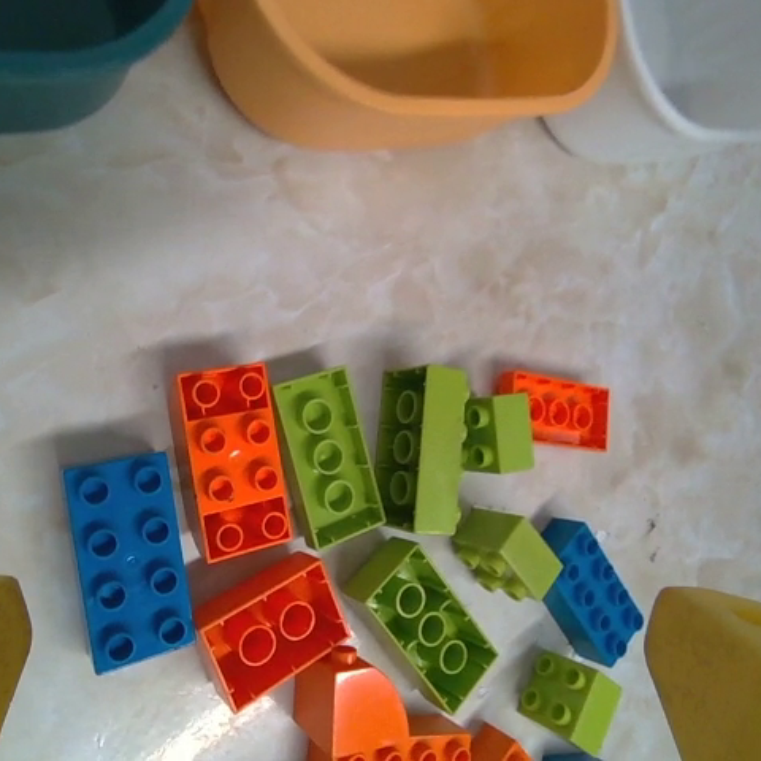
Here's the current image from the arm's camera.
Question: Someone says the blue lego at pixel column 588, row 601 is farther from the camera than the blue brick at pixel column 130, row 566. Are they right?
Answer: yes

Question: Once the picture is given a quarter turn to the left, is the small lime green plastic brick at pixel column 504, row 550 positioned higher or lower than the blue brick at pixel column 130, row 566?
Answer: higher

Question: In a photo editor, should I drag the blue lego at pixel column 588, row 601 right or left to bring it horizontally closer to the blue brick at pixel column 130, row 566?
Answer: left

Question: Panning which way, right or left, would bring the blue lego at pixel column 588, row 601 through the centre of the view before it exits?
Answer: right

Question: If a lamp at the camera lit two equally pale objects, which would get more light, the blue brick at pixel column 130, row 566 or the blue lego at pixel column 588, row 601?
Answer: the blue brick

